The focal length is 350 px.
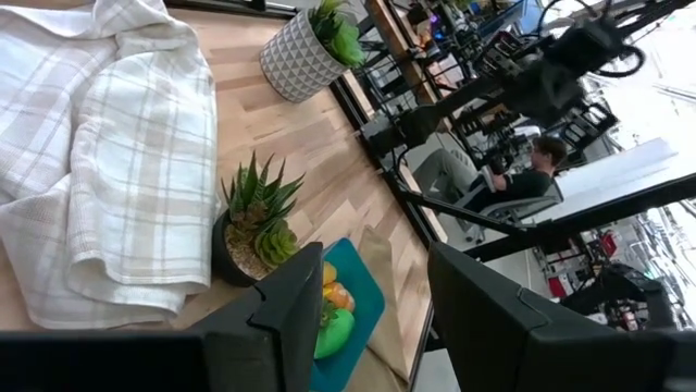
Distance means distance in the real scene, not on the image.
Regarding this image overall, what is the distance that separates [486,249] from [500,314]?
0.86 m

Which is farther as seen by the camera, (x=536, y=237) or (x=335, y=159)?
(x=536, y=237)

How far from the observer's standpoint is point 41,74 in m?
0.33

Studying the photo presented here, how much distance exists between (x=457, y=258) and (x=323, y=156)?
24.49 inches

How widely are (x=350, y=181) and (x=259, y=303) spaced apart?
2.257 ft

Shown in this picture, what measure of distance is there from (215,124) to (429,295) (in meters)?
0.61

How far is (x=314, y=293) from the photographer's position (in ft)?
0.28

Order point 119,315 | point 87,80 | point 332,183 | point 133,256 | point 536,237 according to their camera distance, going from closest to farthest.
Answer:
point 119,315 < point 133,256 < point 87,80 < point 332,183 < point 536,237

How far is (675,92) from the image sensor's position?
407.1cm

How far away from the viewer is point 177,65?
0.47 m

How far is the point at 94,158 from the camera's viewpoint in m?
0.32

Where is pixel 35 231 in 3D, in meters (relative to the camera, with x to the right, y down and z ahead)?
(-0.229, 0.023, 0.254)

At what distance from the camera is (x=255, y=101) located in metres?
0.59

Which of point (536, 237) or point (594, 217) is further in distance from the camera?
point (536, 237)

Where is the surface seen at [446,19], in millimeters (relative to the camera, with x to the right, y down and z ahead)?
(699, -1306, 2544)

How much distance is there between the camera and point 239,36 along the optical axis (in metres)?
0.64

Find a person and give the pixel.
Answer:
(526, 179)

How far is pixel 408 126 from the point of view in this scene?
82.7 centimetres
